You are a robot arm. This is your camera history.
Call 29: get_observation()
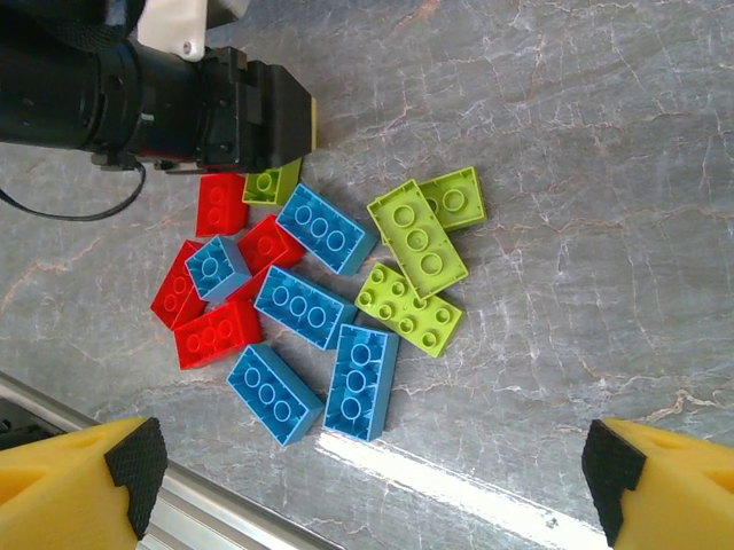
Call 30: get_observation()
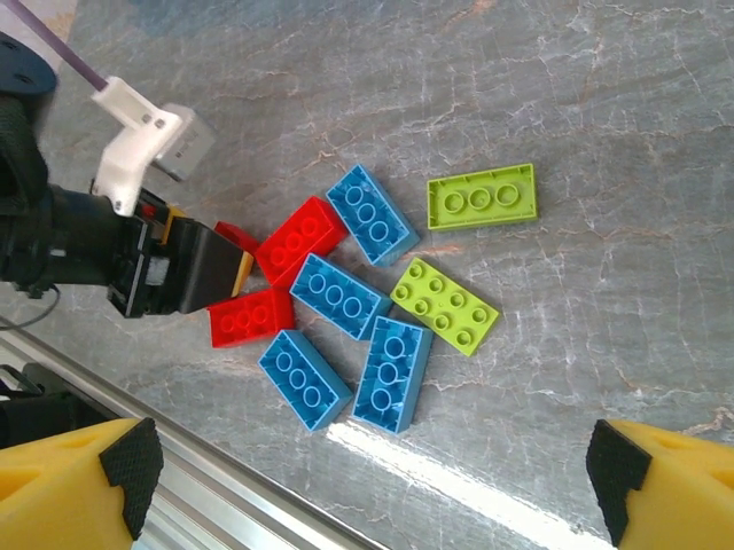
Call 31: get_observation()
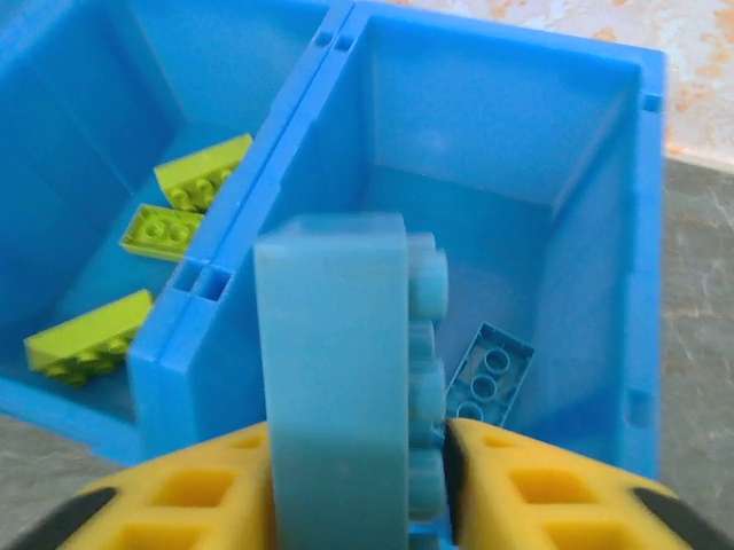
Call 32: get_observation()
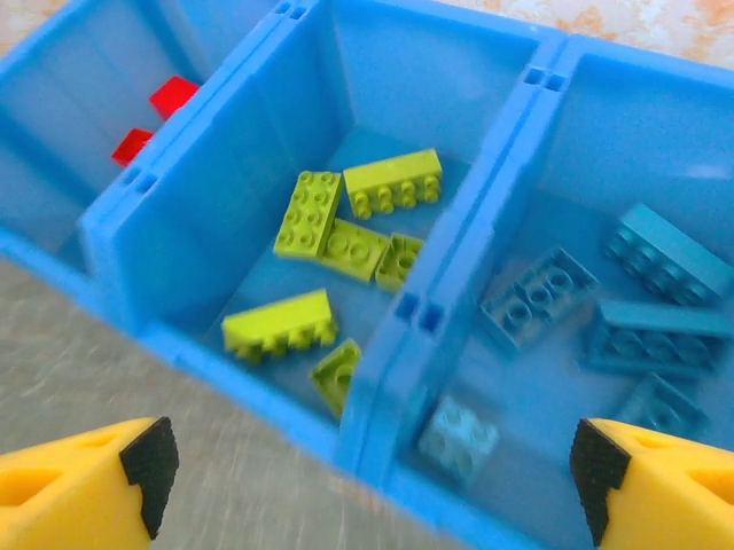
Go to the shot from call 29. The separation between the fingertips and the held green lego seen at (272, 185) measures 24.7 centimetres.
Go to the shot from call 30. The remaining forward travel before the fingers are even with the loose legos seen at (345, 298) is 18.5 centimetres.
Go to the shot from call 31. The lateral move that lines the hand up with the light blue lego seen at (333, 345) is 0.5 centimetres left.
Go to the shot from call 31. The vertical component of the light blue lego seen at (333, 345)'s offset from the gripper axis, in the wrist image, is 3.7 centimetres up.
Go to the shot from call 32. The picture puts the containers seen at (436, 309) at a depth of 17.5 centimetres.
